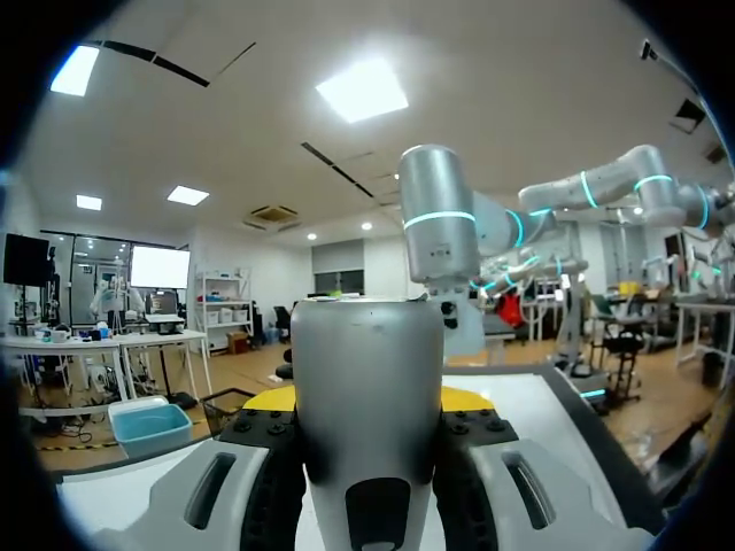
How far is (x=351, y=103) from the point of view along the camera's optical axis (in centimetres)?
159.6

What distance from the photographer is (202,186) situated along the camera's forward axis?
262.2cm

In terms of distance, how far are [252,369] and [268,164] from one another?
279.0 cm

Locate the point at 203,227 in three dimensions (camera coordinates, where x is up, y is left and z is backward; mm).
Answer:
(1136, 3435, -3976)

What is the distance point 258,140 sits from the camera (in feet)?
6.557

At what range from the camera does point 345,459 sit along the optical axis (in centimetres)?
6.3

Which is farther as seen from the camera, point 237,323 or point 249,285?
point 249,285

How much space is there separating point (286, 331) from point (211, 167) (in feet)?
13.285

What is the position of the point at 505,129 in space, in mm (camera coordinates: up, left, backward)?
(1612, -1381, -1875)

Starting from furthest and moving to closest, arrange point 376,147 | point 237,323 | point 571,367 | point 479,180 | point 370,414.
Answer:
point 237,323 > point 479,180 > point 376,147 > point 571,367 > point 370,414

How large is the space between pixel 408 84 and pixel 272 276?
498.3cm

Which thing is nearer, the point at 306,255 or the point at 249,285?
the point at 249,285

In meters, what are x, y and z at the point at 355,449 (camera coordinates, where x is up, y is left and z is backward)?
(-0.052, 0.006, -0.063)

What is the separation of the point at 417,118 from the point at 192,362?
4530 mm

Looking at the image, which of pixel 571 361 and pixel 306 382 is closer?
pixel 306 382

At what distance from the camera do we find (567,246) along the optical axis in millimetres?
1634

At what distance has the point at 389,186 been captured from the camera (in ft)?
11.170

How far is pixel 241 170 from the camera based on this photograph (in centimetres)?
248.8

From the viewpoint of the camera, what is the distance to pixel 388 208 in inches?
162.02

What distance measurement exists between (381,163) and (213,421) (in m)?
3.025

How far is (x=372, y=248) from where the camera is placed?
543.3cm

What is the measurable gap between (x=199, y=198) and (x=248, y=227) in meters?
1.716

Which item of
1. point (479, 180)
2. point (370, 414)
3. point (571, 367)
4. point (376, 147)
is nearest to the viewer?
point (370, 414)
